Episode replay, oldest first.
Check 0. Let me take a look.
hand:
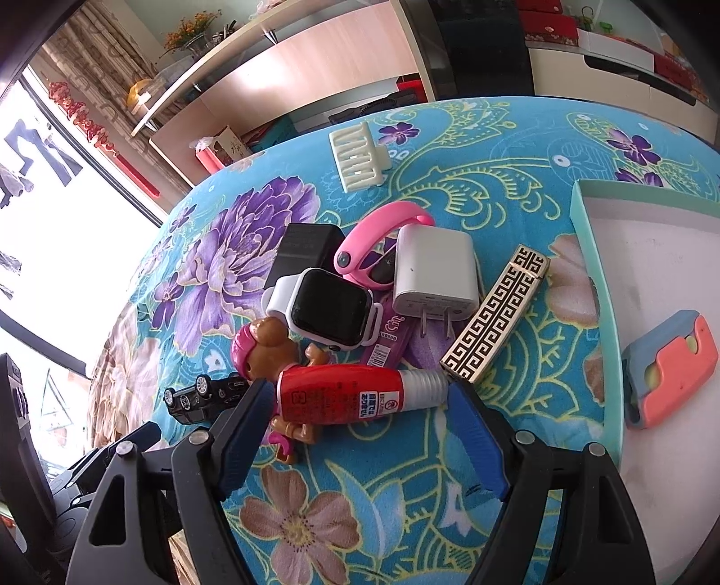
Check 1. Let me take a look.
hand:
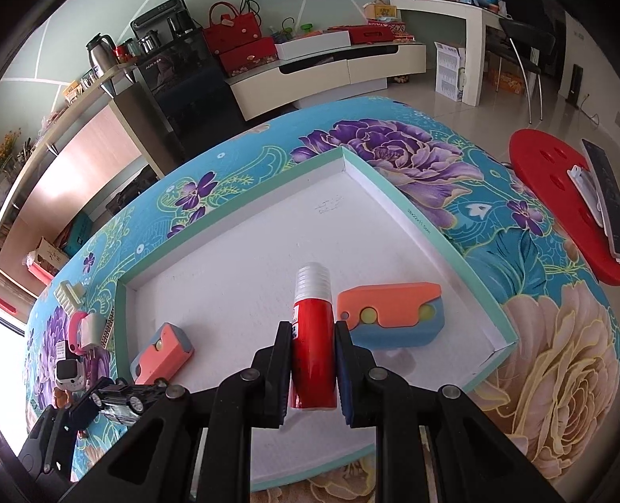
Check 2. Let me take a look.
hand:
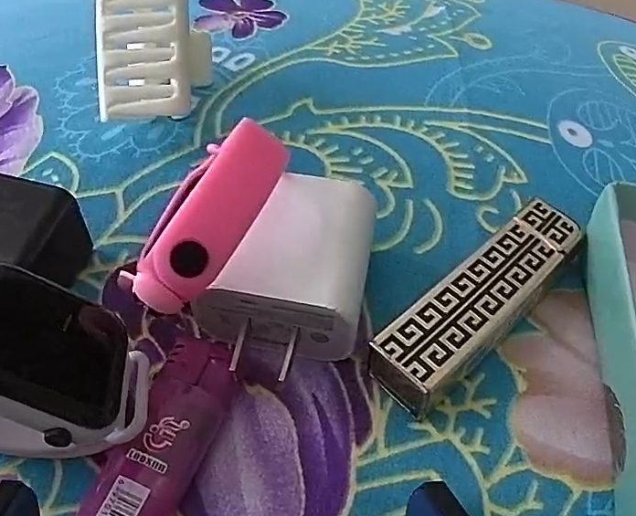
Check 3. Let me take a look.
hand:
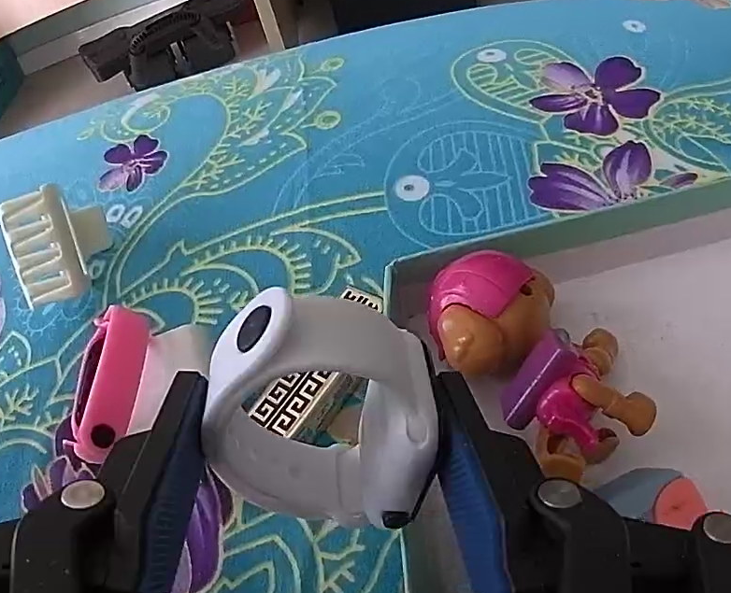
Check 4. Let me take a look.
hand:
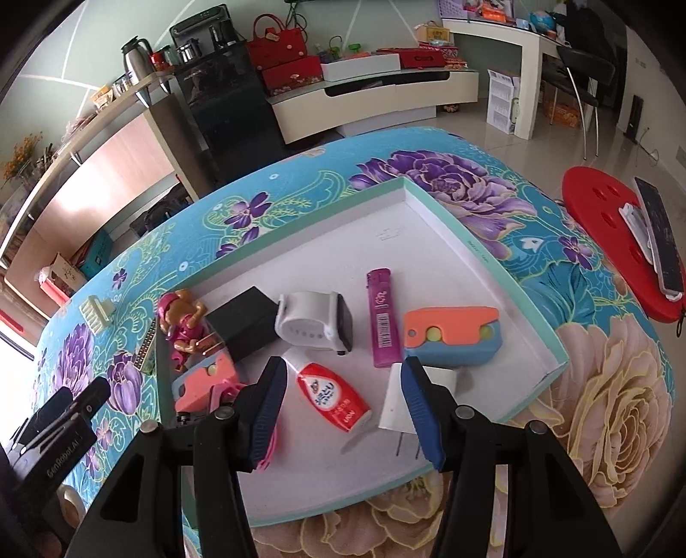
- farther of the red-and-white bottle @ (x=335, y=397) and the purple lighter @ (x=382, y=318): The purple lighter.
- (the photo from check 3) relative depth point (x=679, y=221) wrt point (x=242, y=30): -1.067 metres.
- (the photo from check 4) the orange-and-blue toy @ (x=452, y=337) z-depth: 0.161 metres.
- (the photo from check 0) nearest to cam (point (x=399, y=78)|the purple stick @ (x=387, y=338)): The purple stick @ (x=387, y=338).
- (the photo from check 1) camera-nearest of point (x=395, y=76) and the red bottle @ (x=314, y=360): The red bottle @ (x=314, y=360).
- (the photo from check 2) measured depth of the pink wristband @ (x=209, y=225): 0.119 metres.
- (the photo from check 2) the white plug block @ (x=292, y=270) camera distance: 0.132 metres.
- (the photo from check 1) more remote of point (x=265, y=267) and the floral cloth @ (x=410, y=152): The floral cloth @ (x=410, y=152).
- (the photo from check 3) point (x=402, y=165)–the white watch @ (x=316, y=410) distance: 0.121 metres.
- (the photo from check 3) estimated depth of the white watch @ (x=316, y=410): 0.185 metres.
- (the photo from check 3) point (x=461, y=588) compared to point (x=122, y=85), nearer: Point (x=461, y=588).
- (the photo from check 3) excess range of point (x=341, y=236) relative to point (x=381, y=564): 0.077 metres.
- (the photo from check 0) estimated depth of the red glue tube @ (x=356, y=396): 0.108 metres.
